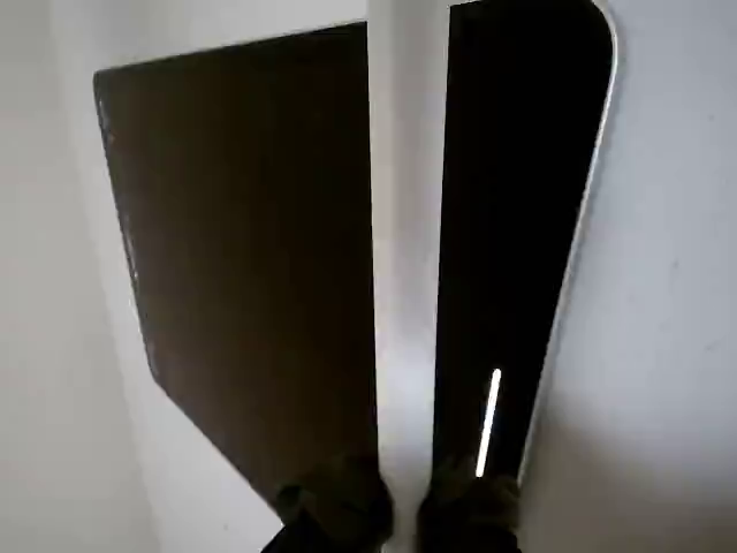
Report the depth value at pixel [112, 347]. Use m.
0.407
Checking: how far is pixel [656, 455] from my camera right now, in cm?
7.8
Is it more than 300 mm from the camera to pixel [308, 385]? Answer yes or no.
No.
